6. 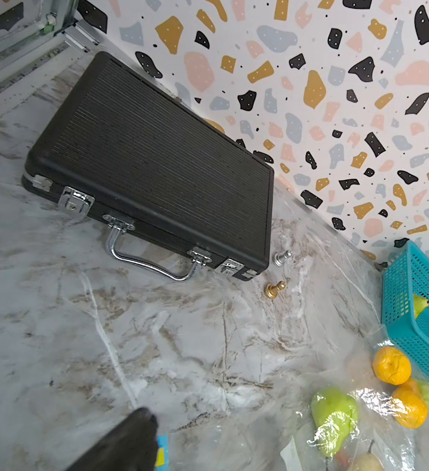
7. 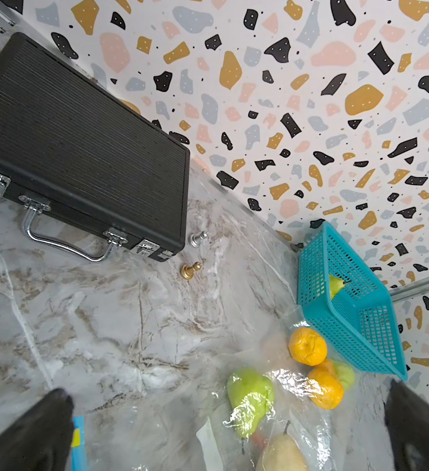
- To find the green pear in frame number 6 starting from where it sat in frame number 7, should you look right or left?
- Right.
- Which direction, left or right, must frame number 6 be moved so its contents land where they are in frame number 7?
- Left.
